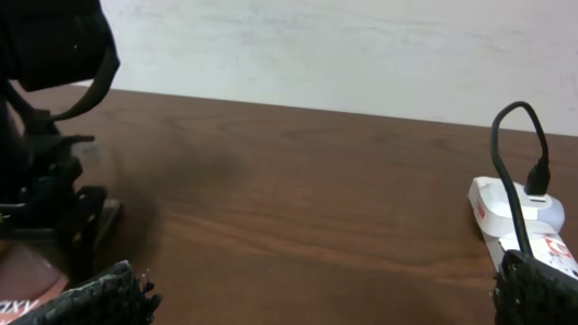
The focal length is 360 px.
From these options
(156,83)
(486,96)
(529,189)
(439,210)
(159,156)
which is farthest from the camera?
(156,83)

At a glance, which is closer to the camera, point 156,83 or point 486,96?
point 486,96

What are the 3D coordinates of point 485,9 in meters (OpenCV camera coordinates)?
(0.265, -0.207, 0.462)

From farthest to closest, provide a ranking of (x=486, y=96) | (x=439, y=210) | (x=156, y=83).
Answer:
(x=156, y=83) → (x=486, y=96) → (x=439, y=210)

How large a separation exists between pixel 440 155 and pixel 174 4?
46.2 cm

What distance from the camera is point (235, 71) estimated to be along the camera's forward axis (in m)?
0.600

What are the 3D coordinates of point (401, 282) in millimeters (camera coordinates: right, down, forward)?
(96, 101, 295)

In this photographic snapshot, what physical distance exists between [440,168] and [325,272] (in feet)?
0.757

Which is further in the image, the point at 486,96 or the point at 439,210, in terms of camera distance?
the point at 486,96

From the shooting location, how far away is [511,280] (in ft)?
0.279

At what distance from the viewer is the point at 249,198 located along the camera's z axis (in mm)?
399

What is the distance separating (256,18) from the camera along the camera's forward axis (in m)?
0.544

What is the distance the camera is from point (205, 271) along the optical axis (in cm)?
31.1

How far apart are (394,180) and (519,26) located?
0.281 meters

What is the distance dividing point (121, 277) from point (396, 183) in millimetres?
369

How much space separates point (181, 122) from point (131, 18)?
20.1 cm

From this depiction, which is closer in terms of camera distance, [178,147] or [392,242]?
[392,242]

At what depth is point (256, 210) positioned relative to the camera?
0.382 m

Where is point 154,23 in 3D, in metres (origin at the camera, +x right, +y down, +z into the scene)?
(-0.219, -0.227, 0.590)

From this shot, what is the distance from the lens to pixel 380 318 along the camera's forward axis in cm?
26.8

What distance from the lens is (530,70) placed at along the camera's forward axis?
487 millimetres

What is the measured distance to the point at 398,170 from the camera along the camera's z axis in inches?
17.46

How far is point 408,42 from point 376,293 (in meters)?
0.373
